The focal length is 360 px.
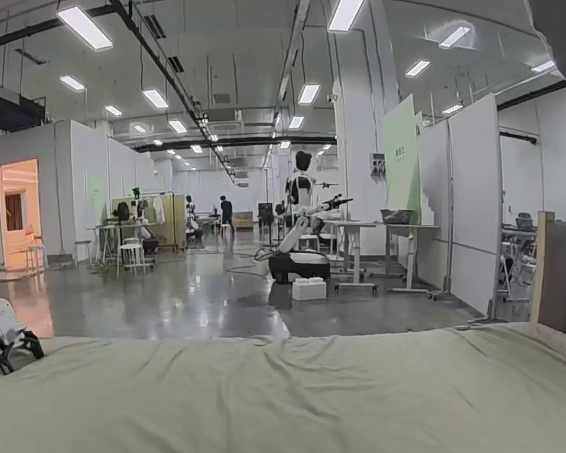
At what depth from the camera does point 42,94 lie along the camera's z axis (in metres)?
6.066

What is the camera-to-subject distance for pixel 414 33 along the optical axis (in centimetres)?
639.1

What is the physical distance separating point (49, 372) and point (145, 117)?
7.578 metres

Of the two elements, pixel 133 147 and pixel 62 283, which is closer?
pixel 62 283

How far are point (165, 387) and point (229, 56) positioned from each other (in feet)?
25.494

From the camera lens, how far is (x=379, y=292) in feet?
12.731

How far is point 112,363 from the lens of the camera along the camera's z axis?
2.501 feet

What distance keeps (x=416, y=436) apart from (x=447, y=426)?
7.4 cm

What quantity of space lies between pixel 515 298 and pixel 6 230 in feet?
27.406

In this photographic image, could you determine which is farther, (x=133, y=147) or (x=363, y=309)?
(x=133, y=147)

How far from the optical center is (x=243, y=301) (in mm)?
3581

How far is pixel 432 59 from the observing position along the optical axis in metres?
7.139

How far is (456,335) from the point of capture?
3.335 feet

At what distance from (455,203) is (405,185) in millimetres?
753

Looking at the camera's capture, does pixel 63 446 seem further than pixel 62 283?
No

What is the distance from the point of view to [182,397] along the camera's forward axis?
2.046 feet

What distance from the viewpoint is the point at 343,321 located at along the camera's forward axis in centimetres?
285.3

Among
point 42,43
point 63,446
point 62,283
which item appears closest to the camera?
point 63,446

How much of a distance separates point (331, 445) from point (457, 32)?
822.3 cm

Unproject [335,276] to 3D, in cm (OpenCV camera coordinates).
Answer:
(64.9, 58.9, 444.5)

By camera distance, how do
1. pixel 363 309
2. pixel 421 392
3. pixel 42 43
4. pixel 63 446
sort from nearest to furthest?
1. pixel 63 446
2. pixel 421 392
3. pixel 363 309
4. pixel 42 43

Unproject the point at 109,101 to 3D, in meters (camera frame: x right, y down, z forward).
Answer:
(-3.553, -2.854, 7.038)

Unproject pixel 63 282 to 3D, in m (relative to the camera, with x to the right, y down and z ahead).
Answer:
(-3.138, 0.732, 4.538)
